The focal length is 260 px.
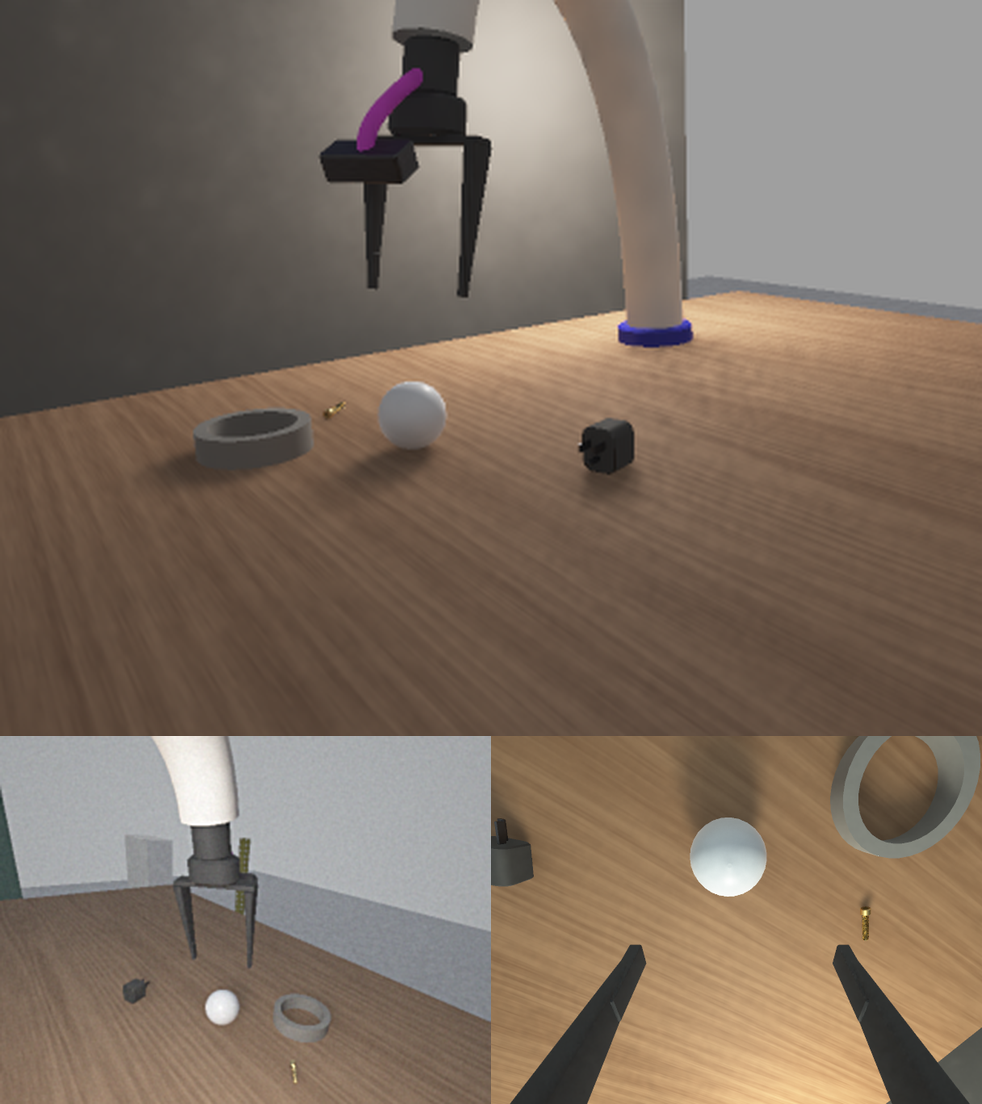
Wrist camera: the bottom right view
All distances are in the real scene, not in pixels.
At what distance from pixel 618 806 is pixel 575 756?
0.041 metres

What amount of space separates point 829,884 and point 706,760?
14.3cm

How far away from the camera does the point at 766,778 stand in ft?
0.652

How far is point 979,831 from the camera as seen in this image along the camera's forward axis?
0.223 m

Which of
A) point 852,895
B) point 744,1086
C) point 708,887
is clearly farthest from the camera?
point 744,1086

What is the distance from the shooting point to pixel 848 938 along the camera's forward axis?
0.258m

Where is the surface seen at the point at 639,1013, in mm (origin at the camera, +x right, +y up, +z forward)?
(-107, -102, 281)

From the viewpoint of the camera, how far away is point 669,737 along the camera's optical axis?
185 mm

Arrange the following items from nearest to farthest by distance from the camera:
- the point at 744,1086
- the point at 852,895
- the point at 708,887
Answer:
the point at 708,887 → the point at 852,895 → the point at 744,1086

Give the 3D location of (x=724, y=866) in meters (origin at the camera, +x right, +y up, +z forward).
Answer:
(-0.008, 0.035, 0.167)

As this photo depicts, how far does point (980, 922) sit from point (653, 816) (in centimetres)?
32.9

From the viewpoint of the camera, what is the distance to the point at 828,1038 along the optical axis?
1.019 ft

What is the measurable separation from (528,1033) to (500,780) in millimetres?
252

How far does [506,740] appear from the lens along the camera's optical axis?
0.182 meters

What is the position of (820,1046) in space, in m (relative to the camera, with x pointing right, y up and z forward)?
(0.104, -0.158, 0.316)

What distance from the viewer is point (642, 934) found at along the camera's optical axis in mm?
244

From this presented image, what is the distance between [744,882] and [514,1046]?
0.328 m

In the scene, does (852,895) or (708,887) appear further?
(852,895)

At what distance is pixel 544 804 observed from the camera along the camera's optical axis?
19.8 centimetres

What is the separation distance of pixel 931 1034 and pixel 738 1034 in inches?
9.55

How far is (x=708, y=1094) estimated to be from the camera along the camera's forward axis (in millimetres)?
340
